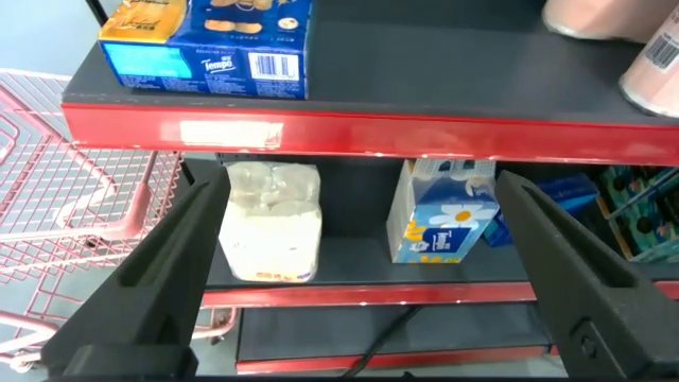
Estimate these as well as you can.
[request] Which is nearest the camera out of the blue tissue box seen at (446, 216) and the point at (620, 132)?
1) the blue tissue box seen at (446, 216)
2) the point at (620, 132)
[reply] 2
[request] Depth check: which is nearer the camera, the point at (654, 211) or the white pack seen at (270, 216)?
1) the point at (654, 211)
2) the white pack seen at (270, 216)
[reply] 2
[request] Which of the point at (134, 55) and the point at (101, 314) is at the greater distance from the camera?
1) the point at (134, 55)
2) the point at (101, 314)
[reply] 1
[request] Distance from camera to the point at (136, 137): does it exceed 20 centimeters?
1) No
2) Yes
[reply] 2
